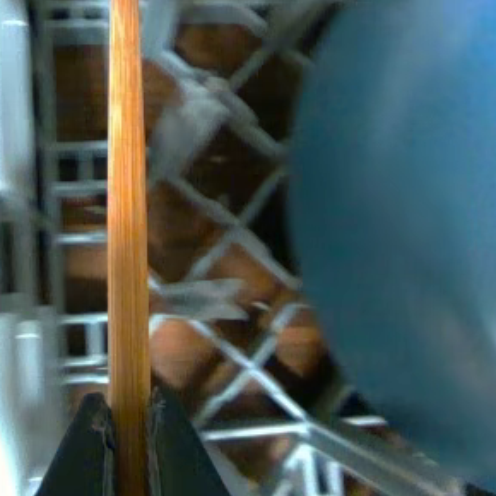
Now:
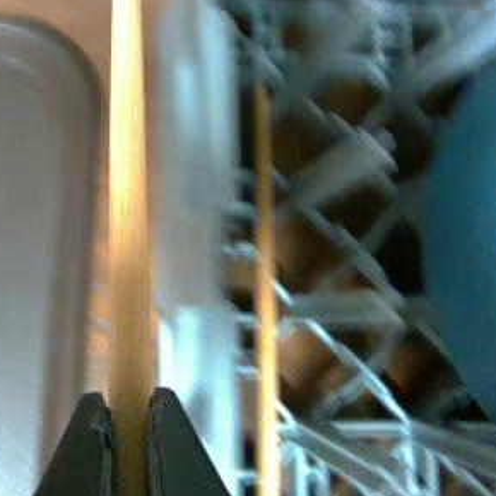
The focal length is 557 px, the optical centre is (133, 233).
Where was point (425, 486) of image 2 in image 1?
[327, 492]
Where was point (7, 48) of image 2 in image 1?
out of view
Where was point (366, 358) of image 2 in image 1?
[253, 350]
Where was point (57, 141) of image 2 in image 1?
out of view
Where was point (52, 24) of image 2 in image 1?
out of view
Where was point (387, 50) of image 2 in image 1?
out of view
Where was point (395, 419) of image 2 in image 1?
[292, 419]
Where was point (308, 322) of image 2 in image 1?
[184, 314]
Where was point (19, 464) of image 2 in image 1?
out of view
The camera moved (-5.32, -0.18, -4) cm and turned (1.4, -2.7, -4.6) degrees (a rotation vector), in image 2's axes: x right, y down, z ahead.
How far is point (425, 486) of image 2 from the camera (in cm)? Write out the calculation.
Match in image 1: (327, 492)
Lens distortion: small
Without the rotation = (327, 492) rotated by (-1.4, 2.7, 4.6) degrees = (337, 530)
Disparity in x = 337 - 425 = -88 px
Pixels from centre = 337 - 133 = 204 px
Depth = (focal length * move right - pixels from centre * move ahead) / disparity = (557 * (-5.32) - 204 * (-4)) / (-88) = (-2963.24 - (-816)) / (-88) = -2147.24 / (-88) = 24.4 cm
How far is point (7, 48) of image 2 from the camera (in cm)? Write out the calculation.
Match in image 1: out of view, so can't triangulate
Depth by eye ≈ 27.4 cm
